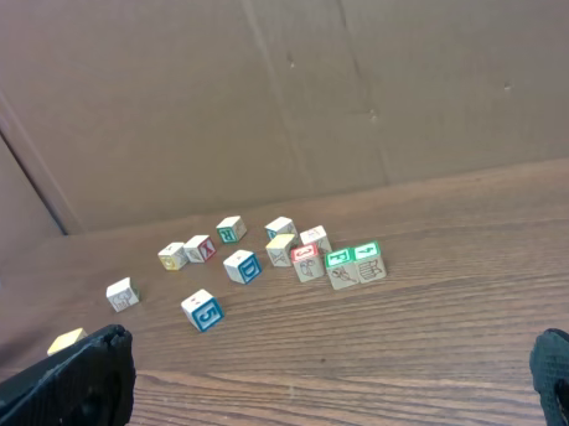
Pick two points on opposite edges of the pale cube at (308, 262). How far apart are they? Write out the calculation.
Actual size ~ 3.9 cm
Edge pixels: (302, 247), (314, 278)
Size in the image = sqrt((314 - 302)**2 + (278 - 247)**2) = 33 px
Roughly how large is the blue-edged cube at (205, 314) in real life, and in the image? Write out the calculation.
Actual size ~ 4.2 cm
Edge pixels: (192, 295), (213, 326)
Size in the image = sqrt((213 - 192)**2 + (326 - 295)**2) = 37 px
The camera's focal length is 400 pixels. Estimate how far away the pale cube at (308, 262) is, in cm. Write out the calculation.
Distance = focal length * actual size / size in the image = 400 * 3.9 / 33 = 47.3 cm
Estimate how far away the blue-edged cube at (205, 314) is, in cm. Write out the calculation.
Distance = focal length * actual size / size in the image = 400 * 4.2 / 37 = 45.4 cm
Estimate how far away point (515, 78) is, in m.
0.530
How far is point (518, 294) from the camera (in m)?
0.354
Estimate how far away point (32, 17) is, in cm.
72.2
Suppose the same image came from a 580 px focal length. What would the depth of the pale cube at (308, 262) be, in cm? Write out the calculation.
Distance = focal length * actual size / size in the image = 580 * 3.9 / 33 = 68.5 cm
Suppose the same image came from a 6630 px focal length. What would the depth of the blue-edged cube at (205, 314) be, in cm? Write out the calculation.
Distance = focal length * actual size / size in the image = 6630 * 4.2 / 37 = 752.6 cm
